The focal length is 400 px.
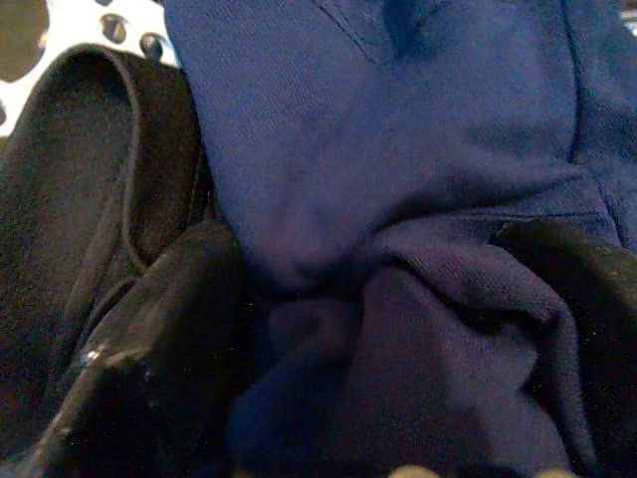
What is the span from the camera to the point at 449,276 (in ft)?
0.263

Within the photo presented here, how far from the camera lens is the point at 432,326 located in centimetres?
7.7

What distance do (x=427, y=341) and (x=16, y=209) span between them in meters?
0.089

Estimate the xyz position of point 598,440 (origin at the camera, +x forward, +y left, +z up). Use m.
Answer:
(0.069, -0.048, -0.036)

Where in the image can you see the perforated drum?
(101, 25)

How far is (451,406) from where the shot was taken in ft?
0.230

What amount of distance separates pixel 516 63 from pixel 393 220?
0.051 metres

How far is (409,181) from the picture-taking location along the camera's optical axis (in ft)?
0.296

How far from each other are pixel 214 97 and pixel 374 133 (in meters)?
0.037

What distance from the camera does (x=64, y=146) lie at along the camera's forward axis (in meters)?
0.090

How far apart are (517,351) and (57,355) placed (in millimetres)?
92

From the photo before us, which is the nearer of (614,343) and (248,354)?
(614,343)

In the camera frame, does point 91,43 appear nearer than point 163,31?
Yes

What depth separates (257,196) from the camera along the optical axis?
8.9 centimetres

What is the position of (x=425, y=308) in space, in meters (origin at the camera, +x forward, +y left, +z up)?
(0.080, -0.021, -0.015)

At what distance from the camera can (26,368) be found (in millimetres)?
78

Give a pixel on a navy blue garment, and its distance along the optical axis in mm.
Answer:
[397,149], 92 mm

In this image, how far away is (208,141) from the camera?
90mm

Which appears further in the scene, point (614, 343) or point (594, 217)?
point (594, 217)
